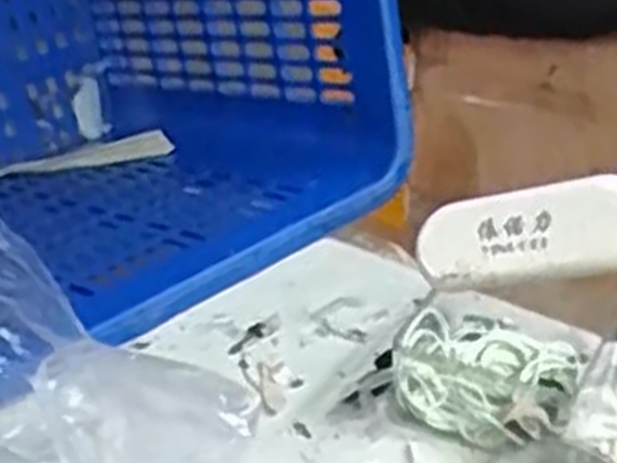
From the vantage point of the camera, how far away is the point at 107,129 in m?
1.015

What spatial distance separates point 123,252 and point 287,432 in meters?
0.220

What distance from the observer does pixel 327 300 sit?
0.693m

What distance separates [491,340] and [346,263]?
14.2cm

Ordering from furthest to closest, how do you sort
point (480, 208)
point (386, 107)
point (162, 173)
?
point (162, 173) > point (386, 107) > point (480, 208)

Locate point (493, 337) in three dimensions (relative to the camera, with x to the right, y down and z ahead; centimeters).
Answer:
(10.6, 6.1, 63.6)

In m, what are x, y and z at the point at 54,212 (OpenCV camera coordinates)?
(-0.199, -0.015, 0.850)

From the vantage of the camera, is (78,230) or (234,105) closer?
(78,230)

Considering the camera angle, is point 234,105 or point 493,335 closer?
point 493,335

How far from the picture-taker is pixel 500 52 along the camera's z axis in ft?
5.545

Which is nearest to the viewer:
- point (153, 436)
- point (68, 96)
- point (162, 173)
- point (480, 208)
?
point (480, 208)

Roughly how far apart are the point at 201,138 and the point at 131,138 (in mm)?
63

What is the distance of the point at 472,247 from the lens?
1.093 ft

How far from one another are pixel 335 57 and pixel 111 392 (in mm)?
412

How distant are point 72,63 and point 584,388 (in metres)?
0.601

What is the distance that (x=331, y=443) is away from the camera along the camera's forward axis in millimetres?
580

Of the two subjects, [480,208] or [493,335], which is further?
[493,335]

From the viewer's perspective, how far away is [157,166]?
917 millimetres

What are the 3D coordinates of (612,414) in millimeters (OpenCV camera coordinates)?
(162, 98, 594)

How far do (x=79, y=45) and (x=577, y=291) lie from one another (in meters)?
0.969

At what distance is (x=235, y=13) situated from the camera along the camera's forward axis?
2.834 ft

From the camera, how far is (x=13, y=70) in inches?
39.33

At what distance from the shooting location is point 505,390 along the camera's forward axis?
579mm
